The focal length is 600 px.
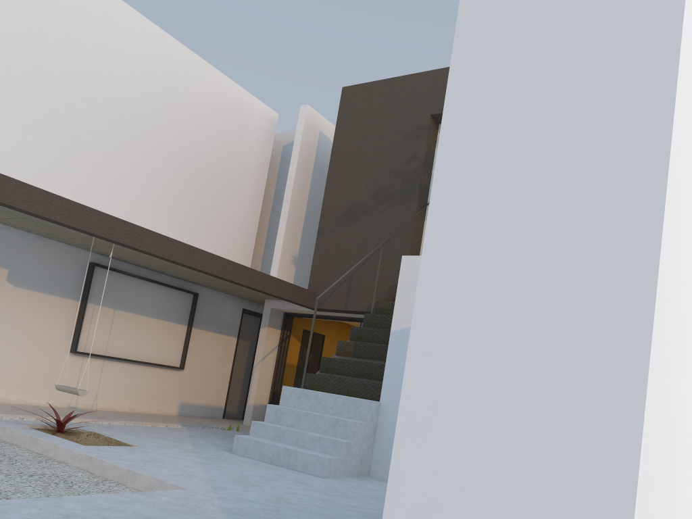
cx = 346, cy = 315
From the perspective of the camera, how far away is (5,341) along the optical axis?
295 inches

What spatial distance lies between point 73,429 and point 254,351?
5.49 metres

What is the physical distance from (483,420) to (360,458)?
4.65 meters

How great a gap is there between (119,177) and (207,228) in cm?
180

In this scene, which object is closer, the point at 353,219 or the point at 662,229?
the point at 662,229

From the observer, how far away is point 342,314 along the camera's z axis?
31.5 ft

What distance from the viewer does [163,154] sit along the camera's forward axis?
30.4ft

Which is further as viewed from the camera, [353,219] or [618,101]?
[353,219]

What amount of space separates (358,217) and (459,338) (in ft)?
26.7

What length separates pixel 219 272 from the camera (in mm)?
7756

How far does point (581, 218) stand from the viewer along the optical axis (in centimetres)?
118

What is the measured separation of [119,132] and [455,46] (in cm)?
828

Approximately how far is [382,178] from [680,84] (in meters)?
8.15

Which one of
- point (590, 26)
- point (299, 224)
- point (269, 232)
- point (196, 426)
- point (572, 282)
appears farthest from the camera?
point (269, 232)

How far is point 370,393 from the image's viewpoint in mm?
6251

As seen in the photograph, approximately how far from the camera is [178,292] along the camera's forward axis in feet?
31.7

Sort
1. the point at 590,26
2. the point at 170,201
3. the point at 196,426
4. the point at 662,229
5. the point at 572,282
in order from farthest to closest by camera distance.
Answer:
the point at 170,201
the point at 196,426
the point at 590,26
the point at 572,282
the point at 662,229

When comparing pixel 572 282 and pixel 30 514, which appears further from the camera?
pixel 30 514

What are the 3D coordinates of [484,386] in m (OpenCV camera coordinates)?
(0.28, 0.15, 1.22)

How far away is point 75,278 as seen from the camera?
8211 mm

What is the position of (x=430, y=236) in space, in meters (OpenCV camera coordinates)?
(0.19, -0.18, 1.36)

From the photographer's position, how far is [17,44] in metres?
7.40

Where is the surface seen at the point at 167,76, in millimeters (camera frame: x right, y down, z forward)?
(-2759, -3707, 9246)
